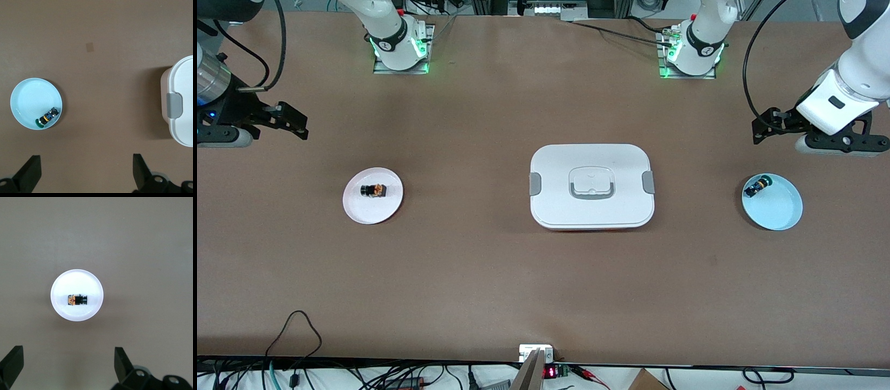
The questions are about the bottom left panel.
(1) I'd like the distance from the camera to the plate at pixel (77, 279). [cm]
Solution: 54.3
(2) How far away does the switch at pixel (77, 300) sit from the point where this was shot in cm?
Solution: 53.3
(3) How far does the switch at pixel (77, 300) sit to either side of the jaws in cm? Use signs: + is left.
Solution: -0.2
(4) which direction should the robot hand go, and how much, to face the plate at pixel (77, 279) straight on
[cm] Count left and up as positive.
Solution: -0.5, 6.7
